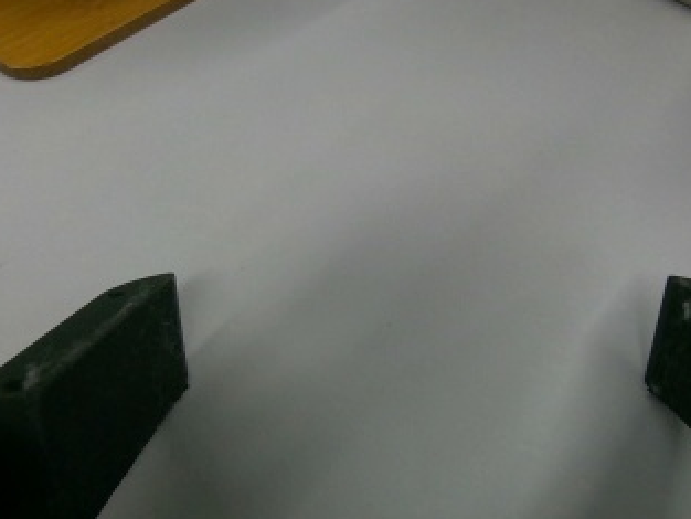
[request] i need the depth for the spot at pixel 193,341
[reply] 103mm
[request] Judging from the image, how far is the spot at pixel 146,363 from the spot at pixel 193,341?
[reply] 31mm
[request] Need the farther of the spot at pixel 365,23 and the spot at pixel 327,160 from the camera.
[reply] the spot at pixel 365,23
[request] Which of the spot at pixel 281,27 and the spot at pixel 307,478 is at the front, depth-wise?
[reply] the spot at pixel 307,478
[request] Depth order question: does the spot at pixel 146,363 come after the spot at pixel 230,32 going away from the camera?
[reply] no
